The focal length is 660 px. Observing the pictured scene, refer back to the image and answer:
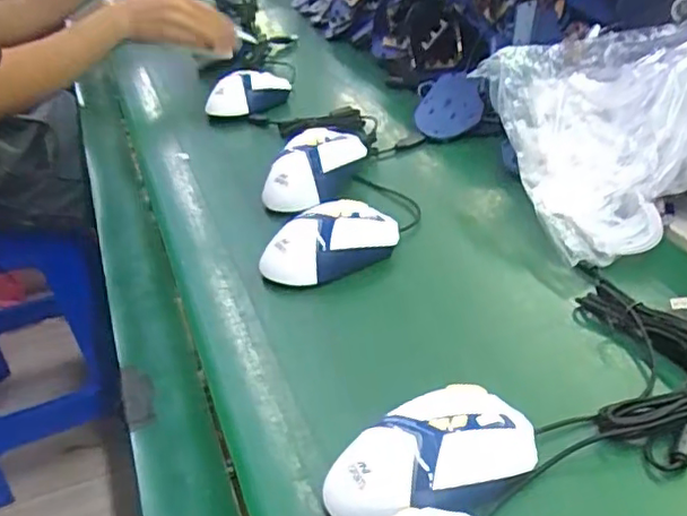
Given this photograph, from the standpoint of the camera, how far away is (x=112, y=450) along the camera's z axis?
1.40 metres

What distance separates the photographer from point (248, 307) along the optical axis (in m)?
0.53

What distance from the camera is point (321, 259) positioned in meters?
0.55

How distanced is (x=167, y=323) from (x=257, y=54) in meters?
0.76

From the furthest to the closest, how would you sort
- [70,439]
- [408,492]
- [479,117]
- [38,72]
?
1. [70,439]
2. [38,72]
3. [479,117]
4. [408,492]

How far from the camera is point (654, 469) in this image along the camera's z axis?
37.3 centimetres

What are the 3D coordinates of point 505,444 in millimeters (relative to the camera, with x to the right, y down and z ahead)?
(92, 105, 362)

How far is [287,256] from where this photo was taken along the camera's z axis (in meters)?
0.55

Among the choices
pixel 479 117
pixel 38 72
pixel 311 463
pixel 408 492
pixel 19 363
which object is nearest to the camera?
pixel 408 492

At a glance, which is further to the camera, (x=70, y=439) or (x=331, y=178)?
(x=70, y=439)

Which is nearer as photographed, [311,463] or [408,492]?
[408,492]

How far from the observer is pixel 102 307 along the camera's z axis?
51.26 inches

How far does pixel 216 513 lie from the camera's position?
364 millimetres

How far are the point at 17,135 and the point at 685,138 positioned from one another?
0.98m

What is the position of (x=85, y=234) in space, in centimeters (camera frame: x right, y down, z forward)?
(-43.8, -3.8, 114.2)

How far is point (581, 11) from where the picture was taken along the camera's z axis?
0.82 metres

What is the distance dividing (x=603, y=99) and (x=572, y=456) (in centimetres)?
44.4

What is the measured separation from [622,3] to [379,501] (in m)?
0.70

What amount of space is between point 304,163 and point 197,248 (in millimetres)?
135

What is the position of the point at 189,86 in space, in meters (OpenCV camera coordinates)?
(-0.267, -0.296, 1.177)

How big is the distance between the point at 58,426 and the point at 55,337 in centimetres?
45.0

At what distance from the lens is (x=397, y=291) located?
1.872ft

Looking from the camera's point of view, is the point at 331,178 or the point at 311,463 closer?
the point at 311,463
